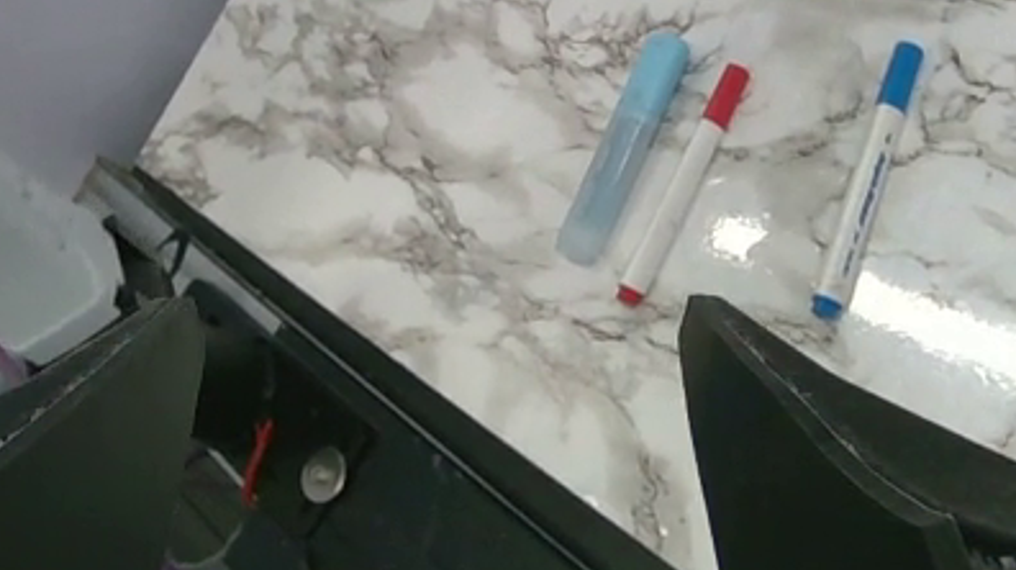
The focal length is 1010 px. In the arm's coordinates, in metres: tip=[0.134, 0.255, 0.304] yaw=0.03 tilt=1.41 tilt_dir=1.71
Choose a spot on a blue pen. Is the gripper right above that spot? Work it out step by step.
Blue pen: at (863, 198)
Going straight down, the gripper lands at: (936, 566)
Error right in the image ≈ 0.005 m (measured in the arm's xy plane; from this camera angle, the point appears left of the landing spot)
Error up in the image ≈ 0.141 m
Image right, in the arm's axes = (cos(yaw), sin(yaw)) = (cos(0.03), sin(0.03)) = (1.000, 0.030)
Image up, in the arm's axes = (-sin(yaw), cos(yaw)) = (-0.030, 1.000)
Move = error right · image right + error up · image up = 0.005 · (1.000, 0.030) + 0.141 · (-0.030, 1.000) = (0.001, 0.141) m
Target = tip + move = (0.134, 0.255) + (0.001, 0.141) = (0.135, 0.396) m
Length of the move = √(0.001² + 0.141²) = 0.141 m
Lined up (within 0.02 m)? 0.141 ≥ 0.02, so no
